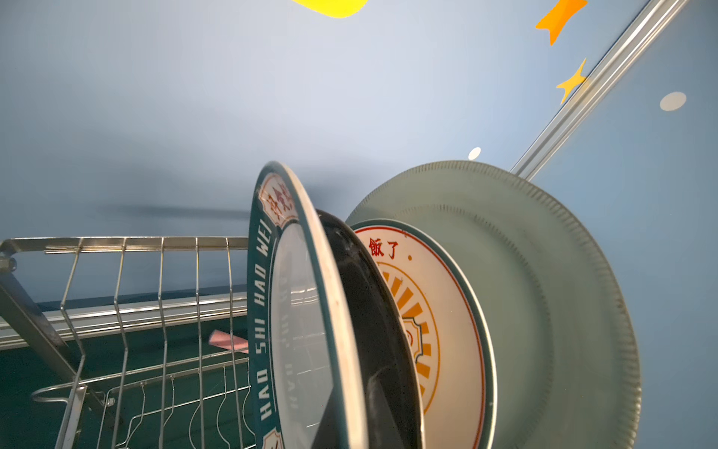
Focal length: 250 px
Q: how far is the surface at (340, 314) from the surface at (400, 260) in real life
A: Around 11.6cm
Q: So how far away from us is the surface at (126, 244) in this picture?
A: Around 19.8cm
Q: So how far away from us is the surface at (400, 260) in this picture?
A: Around 17.9cm
